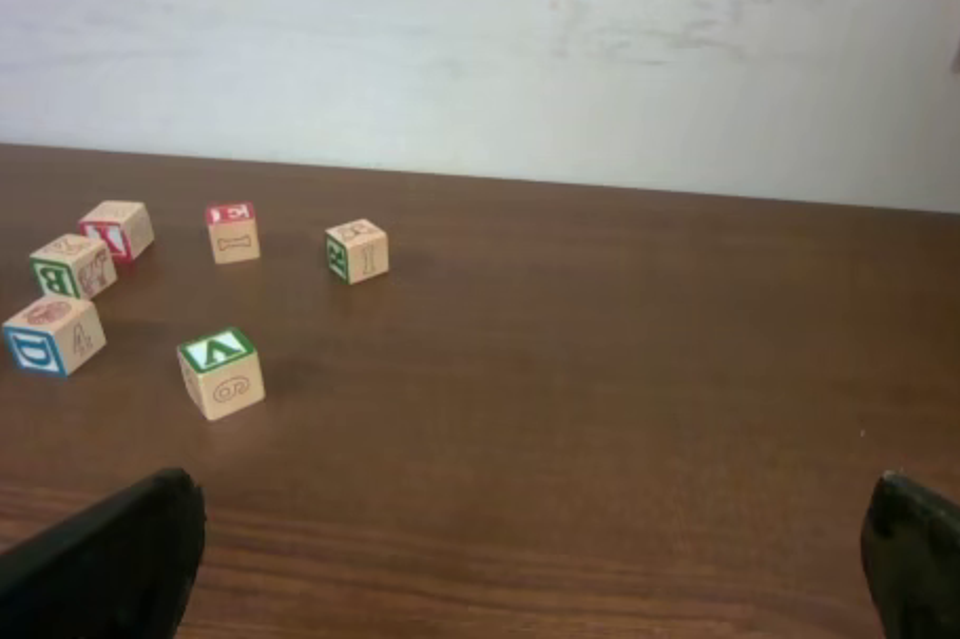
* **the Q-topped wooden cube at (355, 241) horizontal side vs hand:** Left
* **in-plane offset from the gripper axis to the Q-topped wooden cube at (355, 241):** 12 cm left, then 11 cm down
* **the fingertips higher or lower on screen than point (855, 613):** Higher
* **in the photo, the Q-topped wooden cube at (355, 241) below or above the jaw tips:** Above
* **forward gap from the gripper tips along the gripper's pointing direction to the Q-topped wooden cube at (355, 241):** 34 cm
